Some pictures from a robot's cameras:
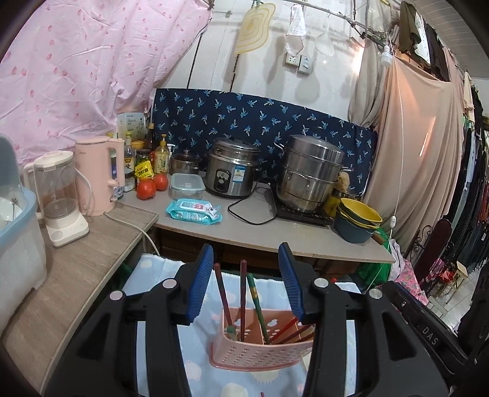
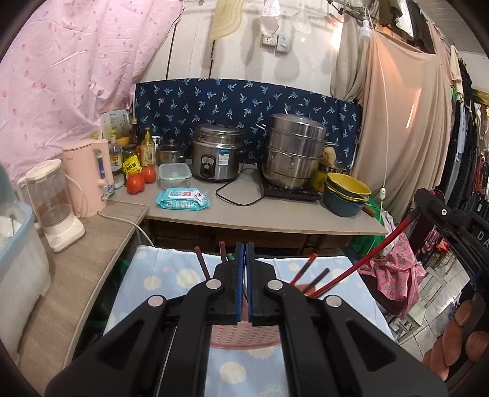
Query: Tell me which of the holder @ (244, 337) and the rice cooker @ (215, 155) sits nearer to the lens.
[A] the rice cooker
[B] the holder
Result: B
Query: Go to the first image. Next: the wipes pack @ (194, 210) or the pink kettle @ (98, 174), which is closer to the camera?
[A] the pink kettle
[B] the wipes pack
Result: A
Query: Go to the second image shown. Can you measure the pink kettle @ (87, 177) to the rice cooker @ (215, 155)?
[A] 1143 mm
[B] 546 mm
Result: B
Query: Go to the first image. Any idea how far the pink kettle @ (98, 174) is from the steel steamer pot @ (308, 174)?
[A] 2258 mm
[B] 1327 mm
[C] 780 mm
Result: C
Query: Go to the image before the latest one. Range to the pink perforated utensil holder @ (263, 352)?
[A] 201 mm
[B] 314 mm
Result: A
